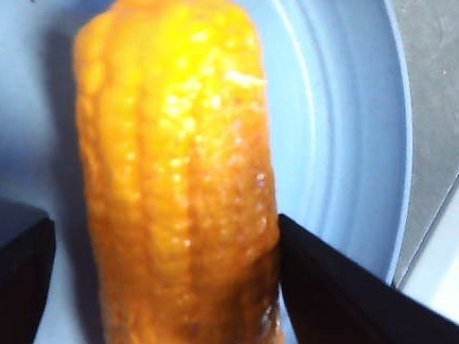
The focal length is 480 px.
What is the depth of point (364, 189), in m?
0.180
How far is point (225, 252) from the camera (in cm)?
10.1
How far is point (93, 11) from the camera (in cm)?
14.3
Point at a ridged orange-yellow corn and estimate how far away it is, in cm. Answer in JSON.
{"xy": [171, 108], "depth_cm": 9.7}
